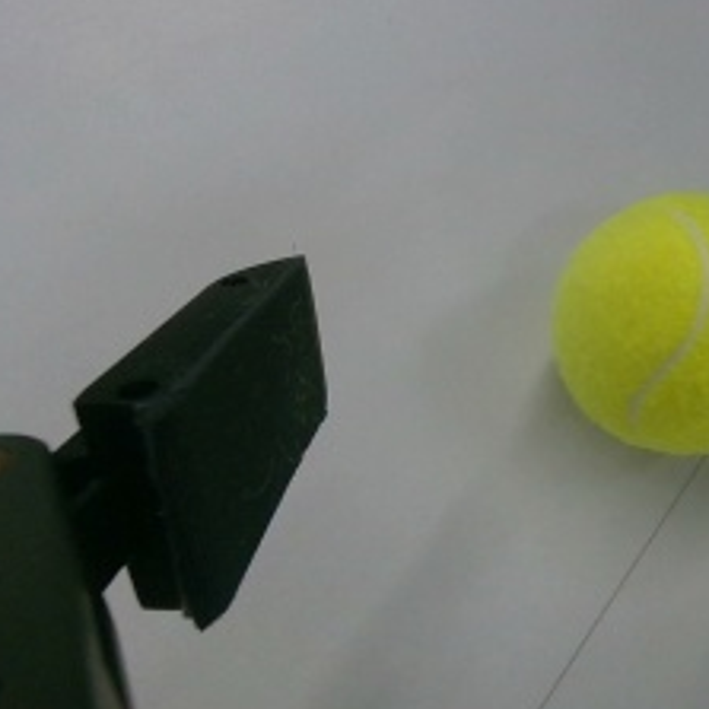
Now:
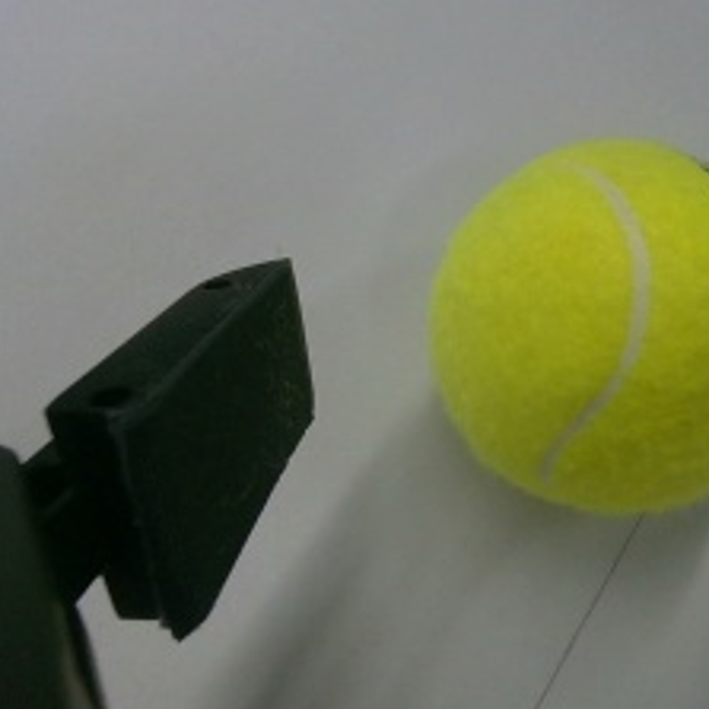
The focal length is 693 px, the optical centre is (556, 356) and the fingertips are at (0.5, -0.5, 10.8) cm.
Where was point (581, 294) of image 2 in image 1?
[668, 286]
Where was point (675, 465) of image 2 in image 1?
out of view
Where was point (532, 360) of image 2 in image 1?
[633, 327]
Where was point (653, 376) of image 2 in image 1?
out of view
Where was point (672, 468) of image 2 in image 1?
out of view
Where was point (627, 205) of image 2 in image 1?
[699, 231]
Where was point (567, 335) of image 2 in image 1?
[657, 311]
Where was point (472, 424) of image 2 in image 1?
[584, 377]
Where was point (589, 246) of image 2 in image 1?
[674, 256]
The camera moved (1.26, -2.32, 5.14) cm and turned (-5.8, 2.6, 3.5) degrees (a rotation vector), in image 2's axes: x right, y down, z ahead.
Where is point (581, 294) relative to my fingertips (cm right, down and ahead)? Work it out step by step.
Match in image 1: (668, 286)
Lens distortion: small
Corrected for the turn = (668, 286) rotated by (5.8, -2.6, -3.5) degrees = (631, 209)
Disparity in y = 209 - 294 = -85 px
Pixels from centre = 209 - 356 = -147 px
Depth = (focal length · move down - pixels from centre · move ahead) / disparity = (693 · (-2.32) - (-147) · 5.14) / (-85) = (-1607.76 - (-755.58)) / (-85) = -852.18 / (-85) = 10.0 cm
Right of the camera = (x - centre x) · depth / focal length = (581 - 556) · 10.0 / 693 = 0.4 cm
Down from the camera = (y - centre y) · depth / focal length = (294 - 356) · 10.0 / 693 = -0.9 cm
From the fingertips = (right, down, depth) - fingertips = (0.4, -0.9, 10.0) - (0.5, -0.5, 10.8) = (-0.1, -0.4, -0.8) cm
Between the fingers? yes
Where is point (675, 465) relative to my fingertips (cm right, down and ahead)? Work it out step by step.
Match in image 1: out of view, so can't triangulate
Estimated depth ≈ 10.4 cm
Right of the camera = (x - centre x) · depth / focal length = (675 - 556) · 10.4 / 693 = 1.8 cm
Down from the camera = (y - centre y) · depth / focal length = (465 - 356) · 10.4 / 693 = 1.6 cm
From the fingertips = (right, down, depth) - fingertips = (1.8, 1.6, 10.4) - (0.5, -0.5, 10.8) = (1.3, 2.1, -0.4) cm
Between the fingers? no
